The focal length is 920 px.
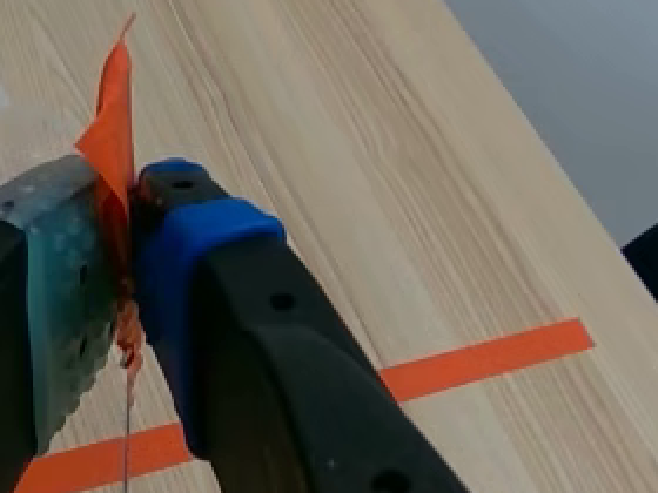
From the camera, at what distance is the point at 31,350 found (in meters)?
0.104

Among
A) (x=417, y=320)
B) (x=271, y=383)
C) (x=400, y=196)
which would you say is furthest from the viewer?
(x=400, y=196)

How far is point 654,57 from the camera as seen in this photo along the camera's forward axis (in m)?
1.053

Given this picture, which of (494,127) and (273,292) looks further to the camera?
(494,127)

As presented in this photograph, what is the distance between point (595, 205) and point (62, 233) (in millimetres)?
1196

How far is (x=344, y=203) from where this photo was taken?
0.561m

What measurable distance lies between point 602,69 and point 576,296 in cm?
57.3

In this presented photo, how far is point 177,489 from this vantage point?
1.400 ft

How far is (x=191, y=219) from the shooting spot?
10.6cm

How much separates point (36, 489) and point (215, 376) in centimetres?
33.7

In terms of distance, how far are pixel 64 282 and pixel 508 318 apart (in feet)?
1.523

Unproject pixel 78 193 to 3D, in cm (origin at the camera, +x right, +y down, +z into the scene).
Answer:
(-3.1, -0.7, 11.2)

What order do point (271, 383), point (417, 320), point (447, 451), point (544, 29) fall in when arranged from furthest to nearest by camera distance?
point (544, 29), point (417, 320), point (447, 451), point (271, 383)

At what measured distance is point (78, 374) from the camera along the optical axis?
0.391 ft

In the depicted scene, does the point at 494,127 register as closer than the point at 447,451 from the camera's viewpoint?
No

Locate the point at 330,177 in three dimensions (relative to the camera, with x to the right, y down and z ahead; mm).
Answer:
(0, -43, 569)

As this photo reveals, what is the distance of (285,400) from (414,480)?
1.3 centimetres

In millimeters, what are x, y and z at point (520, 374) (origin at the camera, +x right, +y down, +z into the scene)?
(104, 70, 533)

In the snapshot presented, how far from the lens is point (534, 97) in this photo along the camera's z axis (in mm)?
1127

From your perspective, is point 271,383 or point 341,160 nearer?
point 271,383

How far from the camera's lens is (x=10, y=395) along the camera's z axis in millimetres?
98

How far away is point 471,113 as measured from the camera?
0.644 meters
